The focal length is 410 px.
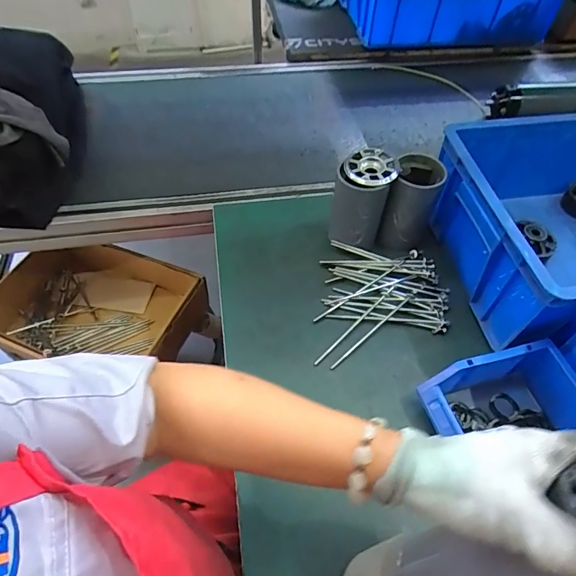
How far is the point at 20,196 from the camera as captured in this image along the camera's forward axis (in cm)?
64.5

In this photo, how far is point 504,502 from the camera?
0.226 meters

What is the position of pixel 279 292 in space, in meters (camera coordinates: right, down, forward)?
(-0.012, 0.007, 0.579)

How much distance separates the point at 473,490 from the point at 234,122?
892 millimetres

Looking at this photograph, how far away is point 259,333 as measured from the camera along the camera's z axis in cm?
53.8

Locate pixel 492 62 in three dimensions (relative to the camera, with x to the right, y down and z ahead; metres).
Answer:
(0.559, -0.617, 1.128)

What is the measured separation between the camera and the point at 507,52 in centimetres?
109.0

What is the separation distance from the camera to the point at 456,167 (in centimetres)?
56.2

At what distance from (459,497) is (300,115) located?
2.769 ft

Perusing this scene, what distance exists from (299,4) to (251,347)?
1.143 metres

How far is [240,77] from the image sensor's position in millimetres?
977

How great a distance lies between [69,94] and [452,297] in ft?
2.854

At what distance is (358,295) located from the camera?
0.573 meters

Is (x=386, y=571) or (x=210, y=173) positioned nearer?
(x=386, y=571)

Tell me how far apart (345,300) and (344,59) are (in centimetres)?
77.7

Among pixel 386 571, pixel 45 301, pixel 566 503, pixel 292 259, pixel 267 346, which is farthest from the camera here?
pixel 45 301

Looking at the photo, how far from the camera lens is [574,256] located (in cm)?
64.3

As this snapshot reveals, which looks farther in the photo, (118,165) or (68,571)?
(118,165)

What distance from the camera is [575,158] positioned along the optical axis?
664 mm

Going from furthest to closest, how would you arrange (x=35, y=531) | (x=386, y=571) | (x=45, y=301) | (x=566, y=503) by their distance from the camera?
(x=45, y=301), (x=386, y=571), (x=566, y=503), (x=35, y=531)

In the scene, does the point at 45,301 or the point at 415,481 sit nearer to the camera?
the point at 415,481

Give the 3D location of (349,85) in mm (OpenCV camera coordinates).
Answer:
(142, -472, 959)

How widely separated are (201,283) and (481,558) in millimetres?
672
